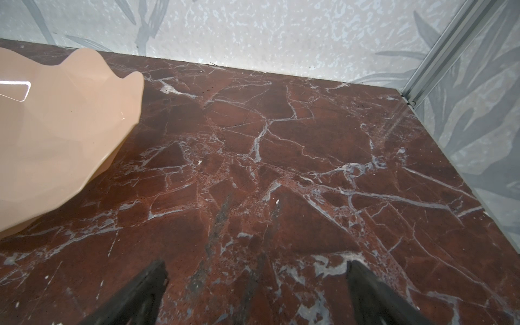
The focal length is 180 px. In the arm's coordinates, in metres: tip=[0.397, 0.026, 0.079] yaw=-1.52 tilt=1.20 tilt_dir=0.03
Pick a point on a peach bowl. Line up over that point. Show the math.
Peach bowl: at (71, 109)
Where the gripper would land: (249, 294)
Gap right in the picture ≈ -0.232 m
Gap up in the picture ≈ 0.172 m
Picture right, in the arm's axes = (cos(yaw), sin(yaw)) = (cos(-1.52), sin(-1.52)) = (0.051, -0.999)
Picture up, in the arm's axes = (-sin(yaw), cos(yaw)) = (0.999, 0.051)
Move = gap right * picture right + gap up * picture up = -0.232 * (0.051, -0.999) + 0.172 * (0.999, 0.051) = (0.160, 0.241) m
New position = tip + move = (0.397, 0.026) + (0.160, 0.241) = (0.557, 0.267) m
Length of the move = sqrt(0.160^2 + 0.241^2) = 0.289 m
Already lined up (within 0.02 m)? 0.289 >= 0.02, so no
